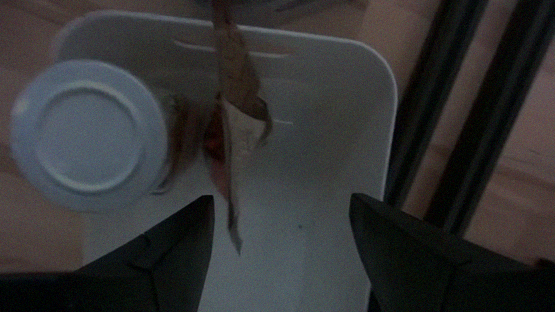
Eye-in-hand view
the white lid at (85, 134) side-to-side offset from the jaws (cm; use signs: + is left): 6.1
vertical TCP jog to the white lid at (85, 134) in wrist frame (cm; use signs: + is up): 3.3
